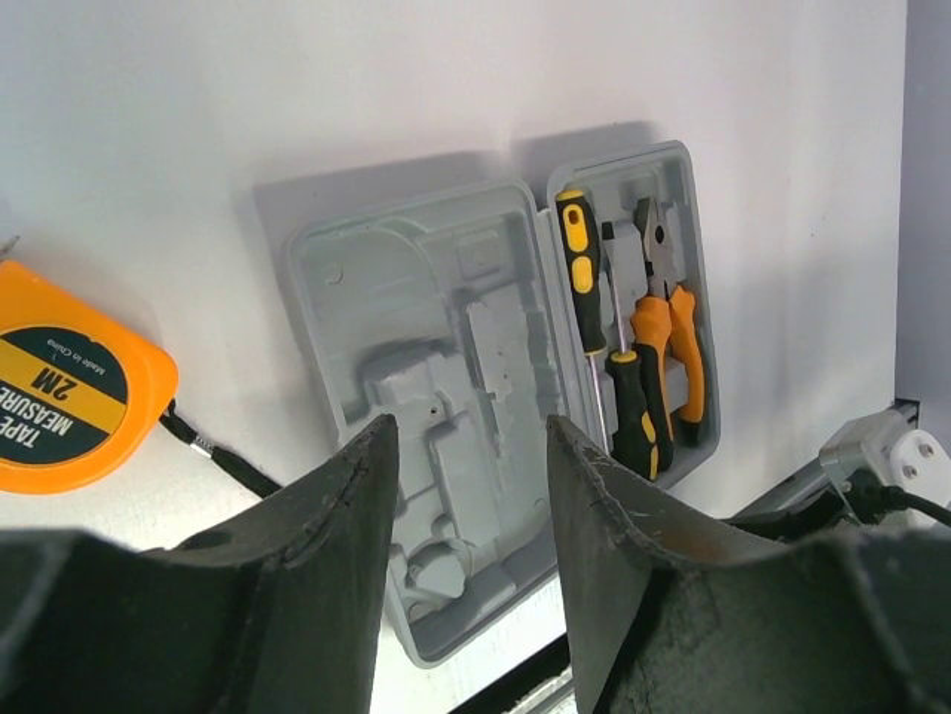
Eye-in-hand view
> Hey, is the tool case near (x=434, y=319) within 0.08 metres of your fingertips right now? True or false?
false
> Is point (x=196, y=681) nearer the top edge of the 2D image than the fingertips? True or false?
false
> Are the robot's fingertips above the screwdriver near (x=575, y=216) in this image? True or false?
false
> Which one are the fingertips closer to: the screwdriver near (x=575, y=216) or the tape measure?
the tape measure
